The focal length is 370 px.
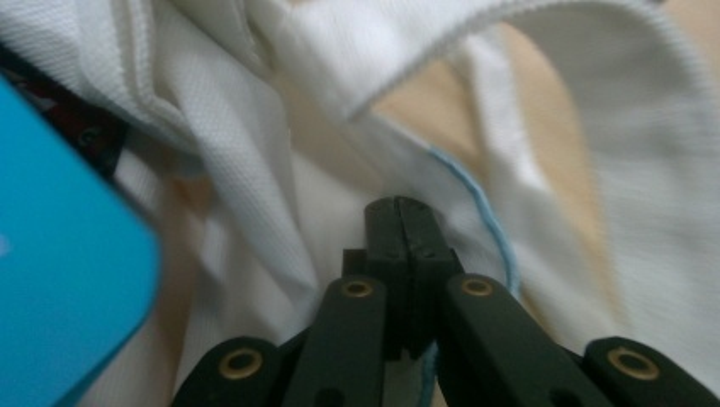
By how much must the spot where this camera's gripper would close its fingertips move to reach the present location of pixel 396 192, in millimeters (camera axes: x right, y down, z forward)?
(3, -10, 8)

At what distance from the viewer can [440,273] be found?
7.6cm

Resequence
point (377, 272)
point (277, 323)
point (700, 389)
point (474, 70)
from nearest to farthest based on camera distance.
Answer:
point (700, 389) → point (377, 272) → point (277, 323) → point (474, 70)

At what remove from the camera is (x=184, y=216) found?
12.0 cm

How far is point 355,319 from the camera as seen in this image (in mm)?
62

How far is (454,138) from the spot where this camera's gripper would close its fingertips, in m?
0.05

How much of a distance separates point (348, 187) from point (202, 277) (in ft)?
0.17

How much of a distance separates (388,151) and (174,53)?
6.1cm

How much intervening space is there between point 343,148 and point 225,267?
5.4 centimetres

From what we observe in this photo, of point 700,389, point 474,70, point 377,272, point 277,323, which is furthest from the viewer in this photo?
point 474,70

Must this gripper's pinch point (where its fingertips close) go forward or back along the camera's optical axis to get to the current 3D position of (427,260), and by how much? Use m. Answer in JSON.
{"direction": "back", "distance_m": 0.036}

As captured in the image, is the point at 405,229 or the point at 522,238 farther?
the point at 522,238

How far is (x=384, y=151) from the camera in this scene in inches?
4.36

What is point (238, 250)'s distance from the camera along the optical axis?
4.37 inches

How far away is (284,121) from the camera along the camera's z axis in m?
0.12

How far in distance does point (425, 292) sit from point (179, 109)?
0.07 m

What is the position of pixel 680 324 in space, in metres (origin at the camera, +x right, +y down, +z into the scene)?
(0.100, 0.038, 0.114)

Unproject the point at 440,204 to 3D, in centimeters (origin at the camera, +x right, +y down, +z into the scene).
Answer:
(2.4, 0.0, 11.0)

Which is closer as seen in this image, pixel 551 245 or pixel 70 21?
pixel 70 21

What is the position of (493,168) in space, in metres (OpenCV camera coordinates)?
(0.046, -0.012, 0.126)

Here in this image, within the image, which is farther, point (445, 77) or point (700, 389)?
point (445, 77)

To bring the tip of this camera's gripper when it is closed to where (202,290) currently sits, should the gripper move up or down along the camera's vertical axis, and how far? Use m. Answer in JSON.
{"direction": "down", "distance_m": 0.019}

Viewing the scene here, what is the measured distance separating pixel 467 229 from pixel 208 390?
0.08 metres

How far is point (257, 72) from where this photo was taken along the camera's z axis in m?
0.11

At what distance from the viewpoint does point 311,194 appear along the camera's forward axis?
12.5 cm

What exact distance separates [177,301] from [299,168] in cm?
5.6

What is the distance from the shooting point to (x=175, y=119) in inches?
3.52
